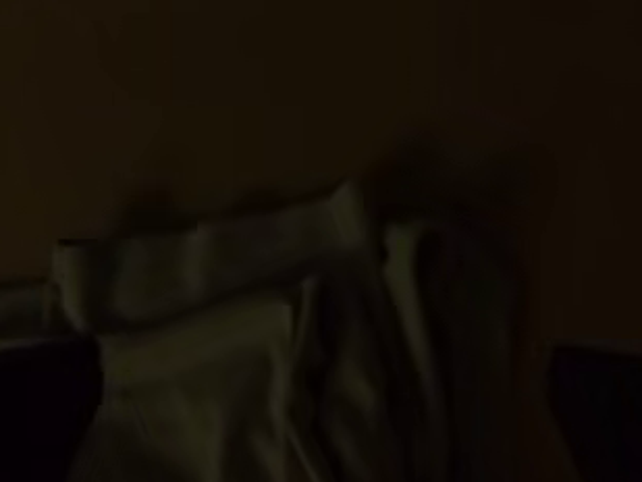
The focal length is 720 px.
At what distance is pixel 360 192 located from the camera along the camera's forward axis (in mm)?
313

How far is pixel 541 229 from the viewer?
0.289 metres

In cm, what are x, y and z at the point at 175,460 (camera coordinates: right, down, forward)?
(-6.9, 10.5, 32.5)

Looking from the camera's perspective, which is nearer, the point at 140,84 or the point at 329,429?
the point at 329,429

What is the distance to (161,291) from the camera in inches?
13.24

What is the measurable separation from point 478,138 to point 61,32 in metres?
0.249

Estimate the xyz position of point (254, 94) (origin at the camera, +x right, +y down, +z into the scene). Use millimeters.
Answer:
(-32, -70, 338)

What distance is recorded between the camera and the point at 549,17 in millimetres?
296

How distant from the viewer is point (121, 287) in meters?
0.341

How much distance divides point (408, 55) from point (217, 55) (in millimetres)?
98

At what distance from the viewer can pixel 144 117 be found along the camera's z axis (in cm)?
35.8

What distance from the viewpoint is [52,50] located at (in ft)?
1.268

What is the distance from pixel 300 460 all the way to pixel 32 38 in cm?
28.9

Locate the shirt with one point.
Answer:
(208, 435)

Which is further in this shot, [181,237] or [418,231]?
[181,237]

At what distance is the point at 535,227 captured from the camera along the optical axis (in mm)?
290

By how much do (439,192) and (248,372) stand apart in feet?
0.379
